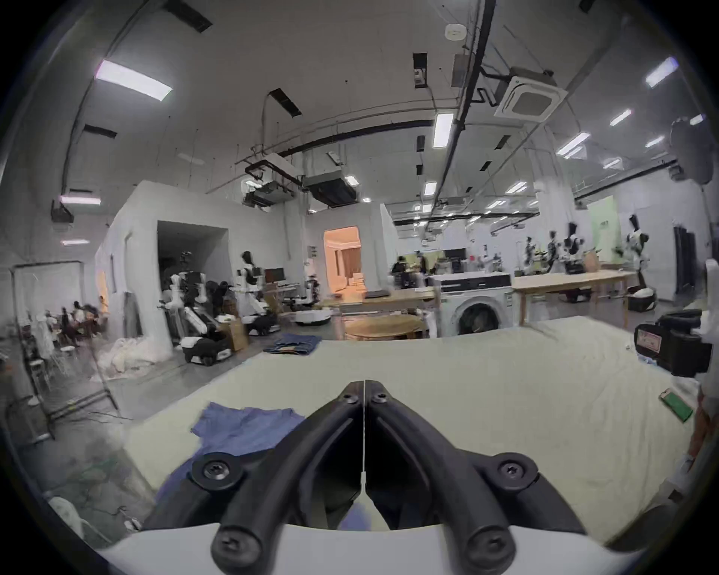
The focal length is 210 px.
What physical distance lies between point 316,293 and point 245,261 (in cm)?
150.0

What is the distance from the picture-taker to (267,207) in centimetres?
613.0

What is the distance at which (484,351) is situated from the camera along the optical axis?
81.1cm

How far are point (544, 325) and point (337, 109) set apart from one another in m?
6.11

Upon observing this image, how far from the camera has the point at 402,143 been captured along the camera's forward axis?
6233 millimetres

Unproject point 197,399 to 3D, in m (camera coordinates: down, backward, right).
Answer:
(0.409, -0.563, -0.596)

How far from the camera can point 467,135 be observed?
5450 millimetres

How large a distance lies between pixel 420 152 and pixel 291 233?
5.59m

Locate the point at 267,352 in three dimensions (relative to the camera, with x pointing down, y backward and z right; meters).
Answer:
(0.350, -1.067, -0.504)

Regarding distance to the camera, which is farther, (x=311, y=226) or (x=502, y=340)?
(x=311, y=226)

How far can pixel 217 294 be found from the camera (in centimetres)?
391.1

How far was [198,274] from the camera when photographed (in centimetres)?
244.9

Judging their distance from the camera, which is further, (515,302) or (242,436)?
(515,302)

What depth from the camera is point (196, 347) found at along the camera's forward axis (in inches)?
83.15

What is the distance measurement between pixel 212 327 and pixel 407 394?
278.3 cm

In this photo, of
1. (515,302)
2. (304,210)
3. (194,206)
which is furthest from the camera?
(304,210)

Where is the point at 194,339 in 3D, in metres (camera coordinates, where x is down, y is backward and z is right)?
(0.671, -2.186, -2.145)

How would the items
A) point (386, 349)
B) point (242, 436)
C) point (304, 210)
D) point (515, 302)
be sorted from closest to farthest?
point (242, 436) → point (386, 349) → point (515, 302) → point (304, 210)

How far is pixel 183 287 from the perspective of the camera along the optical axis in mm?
2237

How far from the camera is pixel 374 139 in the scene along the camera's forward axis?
6000 mm

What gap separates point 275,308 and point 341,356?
13.047 ft

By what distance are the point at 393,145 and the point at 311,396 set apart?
796.1 cm

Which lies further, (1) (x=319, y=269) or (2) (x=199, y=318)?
(1) (x=319, y=269)
